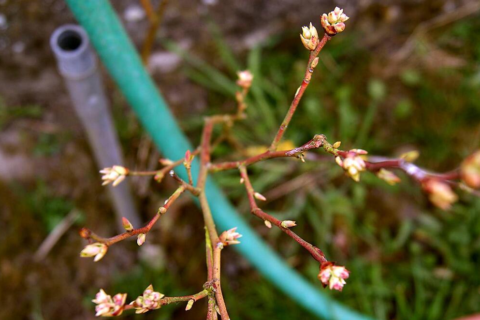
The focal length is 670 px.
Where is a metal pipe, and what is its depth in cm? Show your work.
Pixel: (92, 106)
Edges: (64, 26), (135, 223)
Size in pixels = √((135 − 64)² + (223 − 26)²) = 209 px
True size ≈ 11.5 cm
Distance from the camera = focal length × true size / size in pixels = 670 × 11.5 / 209 = 36.9 cm
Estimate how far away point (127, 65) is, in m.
0.350
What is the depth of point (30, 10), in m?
0.474
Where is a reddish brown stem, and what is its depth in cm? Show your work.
Pixel: (298, 93)
Edges: (271, 151), (327, 34)
Size in pixels = √((327 − 271)² + (151 − 34)²) = 130 px
True size ≈ 5.7 cm
Distance from the camera = focal length × true size / size in pixels = 670 × 5.7 / 130 = 29.4 cm
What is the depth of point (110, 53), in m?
0.340
